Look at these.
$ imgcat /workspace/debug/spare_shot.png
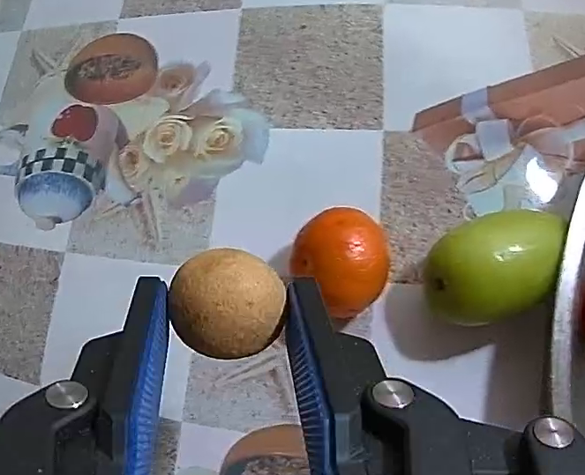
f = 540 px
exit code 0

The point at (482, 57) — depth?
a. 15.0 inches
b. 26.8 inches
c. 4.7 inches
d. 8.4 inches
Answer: d. 8.4 inches
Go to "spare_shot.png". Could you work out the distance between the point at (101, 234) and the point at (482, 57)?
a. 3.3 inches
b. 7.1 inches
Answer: b. 7.1 inches
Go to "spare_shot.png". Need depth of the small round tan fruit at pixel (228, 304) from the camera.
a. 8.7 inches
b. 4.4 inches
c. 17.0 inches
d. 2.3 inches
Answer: b. 4.4 inches
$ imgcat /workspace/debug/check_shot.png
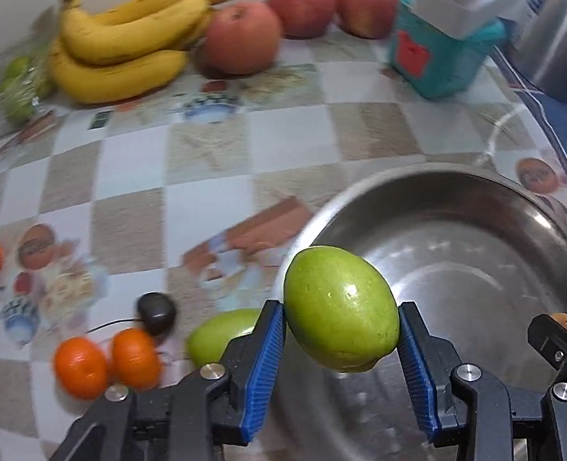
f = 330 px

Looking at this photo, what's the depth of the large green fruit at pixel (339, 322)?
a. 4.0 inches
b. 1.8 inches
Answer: a. 4.0 inches
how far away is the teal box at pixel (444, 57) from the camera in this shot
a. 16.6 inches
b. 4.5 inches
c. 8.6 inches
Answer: c. 8.6 inches
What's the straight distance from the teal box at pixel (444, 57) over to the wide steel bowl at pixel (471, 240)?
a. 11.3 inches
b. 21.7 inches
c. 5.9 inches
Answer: c. 5.9 inches
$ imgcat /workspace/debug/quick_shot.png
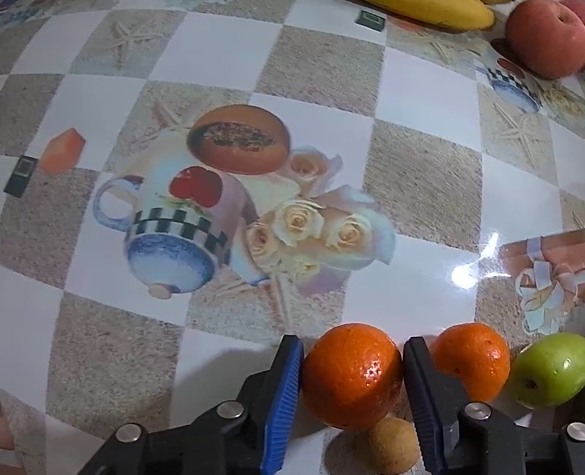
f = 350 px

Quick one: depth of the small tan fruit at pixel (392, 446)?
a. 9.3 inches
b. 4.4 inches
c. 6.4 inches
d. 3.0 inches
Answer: b. 4.4 inches
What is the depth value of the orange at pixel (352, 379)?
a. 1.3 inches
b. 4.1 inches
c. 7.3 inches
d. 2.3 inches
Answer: b. 4.1 inches
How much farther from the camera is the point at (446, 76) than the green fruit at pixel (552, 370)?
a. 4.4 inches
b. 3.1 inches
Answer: b. 3.1 inches
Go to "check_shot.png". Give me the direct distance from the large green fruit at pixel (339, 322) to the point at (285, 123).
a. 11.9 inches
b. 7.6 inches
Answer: b. 7.6 inches
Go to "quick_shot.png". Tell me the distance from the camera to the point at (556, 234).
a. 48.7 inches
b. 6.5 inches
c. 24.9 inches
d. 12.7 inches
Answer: b. 6.5 inches
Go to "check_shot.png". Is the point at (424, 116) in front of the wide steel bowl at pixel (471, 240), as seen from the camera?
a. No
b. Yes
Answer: a. No
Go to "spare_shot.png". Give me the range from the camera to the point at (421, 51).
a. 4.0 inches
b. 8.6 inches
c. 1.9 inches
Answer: b. 8.6 inches
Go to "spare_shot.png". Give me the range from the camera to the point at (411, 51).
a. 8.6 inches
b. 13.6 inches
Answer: a. 8.6 inches
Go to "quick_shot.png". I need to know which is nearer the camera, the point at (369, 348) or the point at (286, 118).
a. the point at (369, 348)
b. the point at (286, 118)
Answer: a. the point at (369, 348)
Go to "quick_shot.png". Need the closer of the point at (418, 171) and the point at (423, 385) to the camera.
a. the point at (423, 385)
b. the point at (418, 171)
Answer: a. the point at (423, 385)
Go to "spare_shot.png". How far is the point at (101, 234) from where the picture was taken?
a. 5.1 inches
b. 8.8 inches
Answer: b. 8.8 inches
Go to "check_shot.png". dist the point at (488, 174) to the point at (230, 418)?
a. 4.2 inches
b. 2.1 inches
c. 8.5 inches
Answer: c. 8.5 inches
